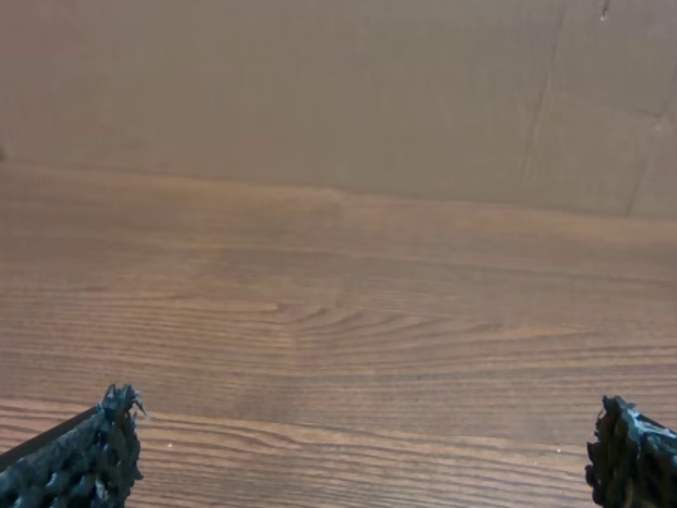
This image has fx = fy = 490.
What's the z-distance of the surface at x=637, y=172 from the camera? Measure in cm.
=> ~57.3 centimetres
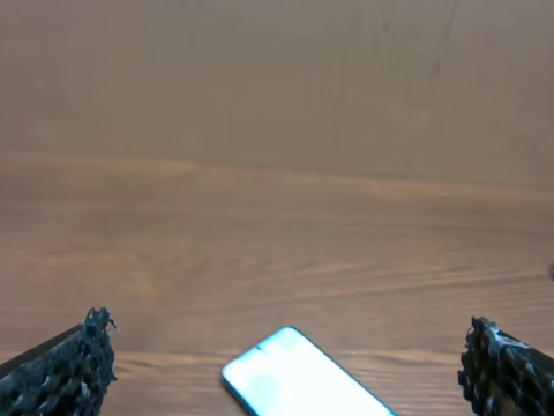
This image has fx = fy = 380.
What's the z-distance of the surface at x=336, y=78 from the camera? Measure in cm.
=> ~57.4 centimetres
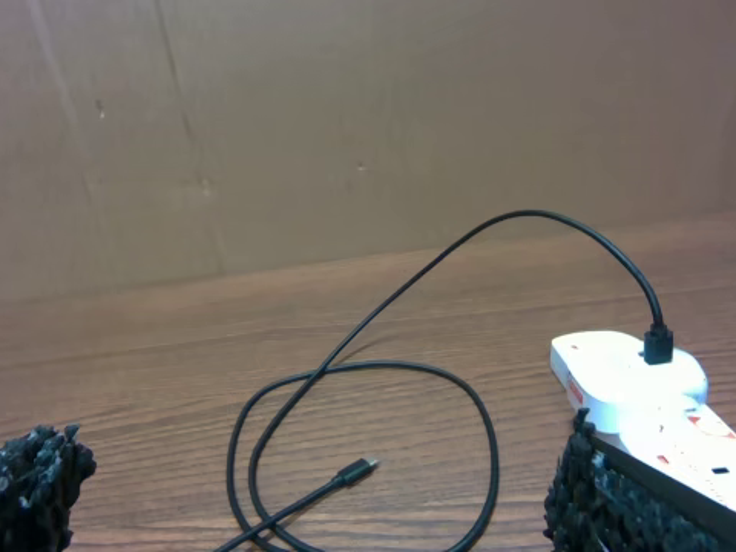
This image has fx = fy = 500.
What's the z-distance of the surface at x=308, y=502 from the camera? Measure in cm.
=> ~30.7 centimetres
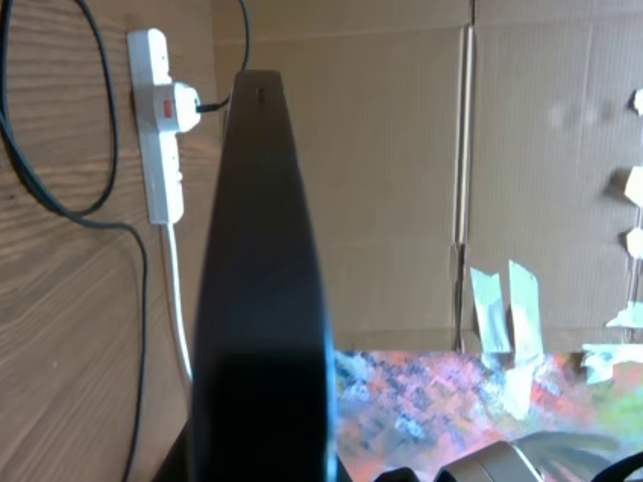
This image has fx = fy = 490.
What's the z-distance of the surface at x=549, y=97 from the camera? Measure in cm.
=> ~89.4 centimetres
